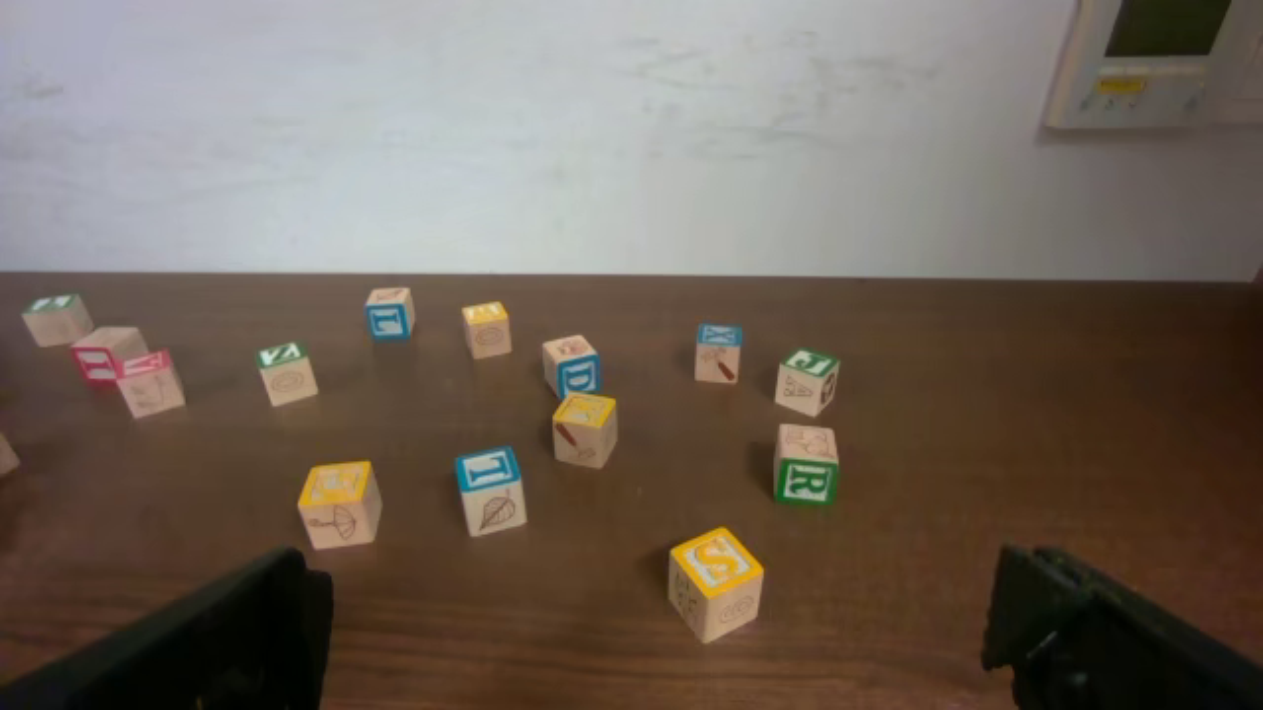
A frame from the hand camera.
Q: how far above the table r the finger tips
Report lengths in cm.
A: 16.7
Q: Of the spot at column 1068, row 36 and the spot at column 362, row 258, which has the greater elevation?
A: spot at column 1068, row 36
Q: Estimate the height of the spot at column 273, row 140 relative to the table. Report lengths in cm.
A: 12.9
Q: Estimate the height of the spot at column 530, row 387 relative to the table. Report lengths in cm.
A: 0.0
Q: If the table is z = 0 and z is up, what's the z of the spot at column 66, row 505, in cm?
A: 0.0
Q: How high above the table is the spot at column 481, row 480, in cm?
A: 3.2
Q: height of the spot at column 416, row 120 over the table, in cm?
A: 14.5
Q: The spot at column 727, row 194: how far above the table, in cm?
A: 8.0
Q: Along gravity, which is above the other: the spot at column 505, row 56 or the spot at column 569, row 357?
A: spot at column 505, row 56
